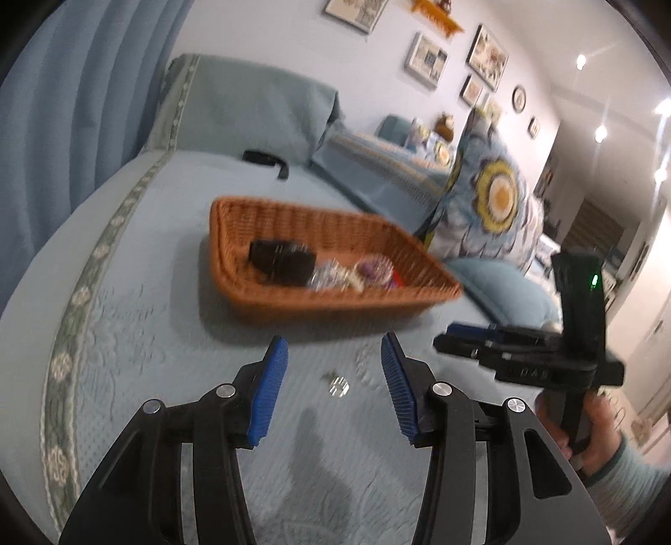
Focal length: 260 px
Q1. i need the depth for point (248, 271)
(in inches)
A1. It's roughly 10.7 inches from the lens.

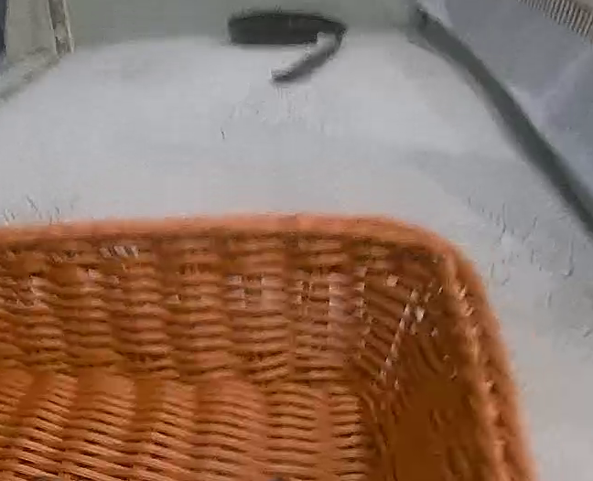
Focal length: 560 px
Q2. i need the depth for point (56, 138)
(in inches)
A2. It's roughly 19.3 inches from the lens.

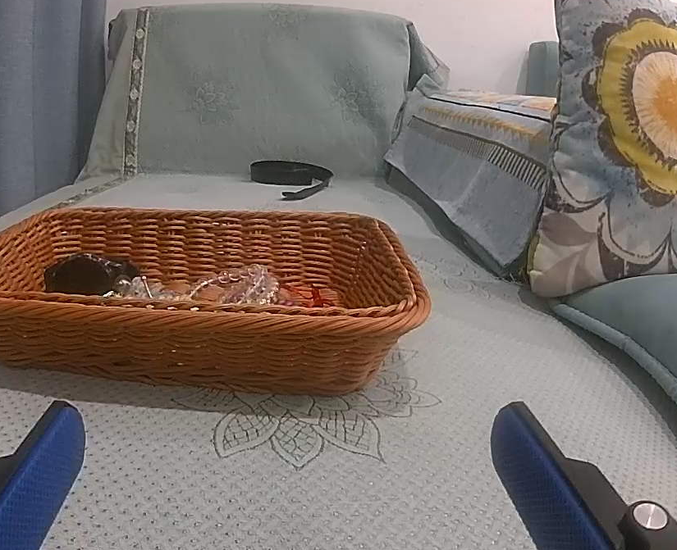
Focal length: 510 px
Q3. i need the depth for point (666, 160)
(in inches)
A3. It's roughly 15.0 inches from the lens.

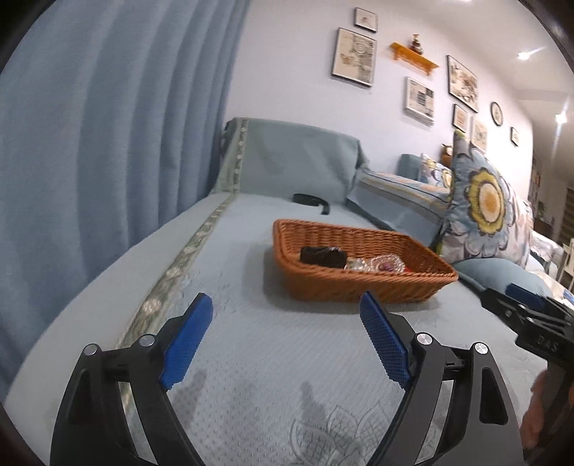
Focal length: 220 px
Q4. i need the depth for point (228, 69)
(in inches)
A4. It's roughly 40.3 inches from the lens.

